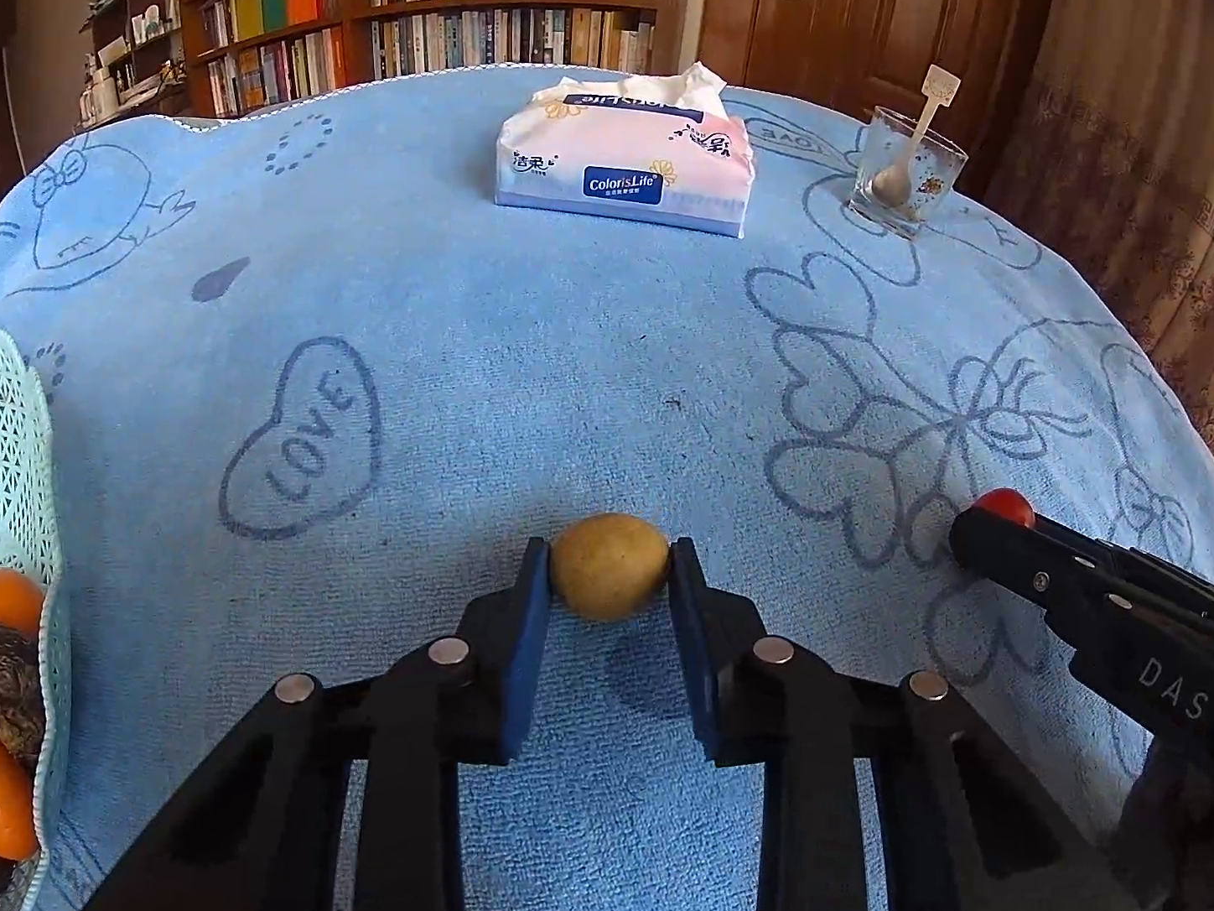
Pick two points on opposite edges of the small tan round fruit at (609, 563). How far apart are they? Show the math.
Real size: about 2.5 cm
Opposite edges: (609, 513), (609, 620)
Size in the image = 620 - 513 = 107 px
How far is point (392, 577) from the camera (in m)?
0.124
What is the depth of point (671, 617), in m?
0.114
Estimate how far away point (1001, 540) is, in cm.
11.2
